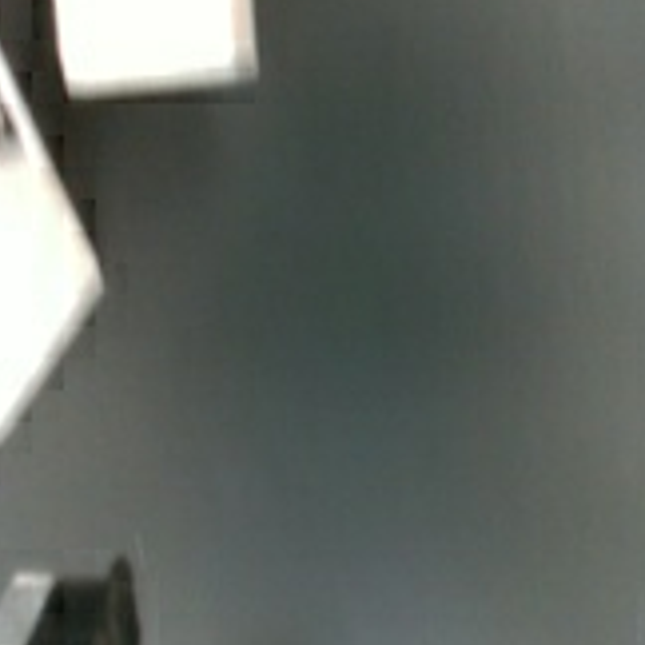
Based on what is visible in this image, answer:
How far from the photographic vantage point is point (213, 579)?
0.521ft

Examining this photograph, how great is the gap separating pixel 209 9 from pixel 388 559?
0.086 metres

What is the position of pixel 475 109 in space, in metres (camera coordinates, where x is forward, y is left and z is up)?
(0.143, -0.035, 0.028)

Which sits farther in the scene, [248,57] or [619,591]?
[619,591]

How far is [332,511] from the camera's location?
155 millimetres

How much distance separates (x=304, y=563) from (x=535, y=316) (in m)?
0.066

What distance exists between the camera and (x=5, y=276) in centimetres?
13.2

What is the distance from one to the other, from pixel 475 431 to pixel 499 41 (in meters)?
0.052

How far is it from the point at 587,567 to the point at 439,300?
53mm

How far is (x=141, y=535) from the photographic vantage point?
15.8 cm

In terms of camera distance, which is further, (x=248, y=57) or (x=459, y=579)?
(x=459, y=579)

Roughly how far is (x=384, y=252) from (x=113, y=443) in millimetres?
70

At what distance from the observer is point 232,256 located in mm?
150

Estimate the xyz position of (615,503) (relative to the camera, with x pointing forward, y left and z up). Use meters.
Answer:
(0.152, -0.072, -0.025)

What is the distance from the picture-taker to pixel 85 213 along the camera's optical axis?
150 millimetres

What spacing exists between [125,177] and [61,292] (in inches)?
0.80

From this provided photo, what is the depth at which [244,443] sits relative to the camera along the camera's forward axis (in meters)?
0.155

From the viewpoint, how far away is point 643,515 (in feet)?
0.499

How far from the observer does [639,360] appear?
148 mm

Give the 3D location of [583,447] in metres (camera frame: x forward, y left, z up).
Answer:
(0.151, -0.063, -0.017)
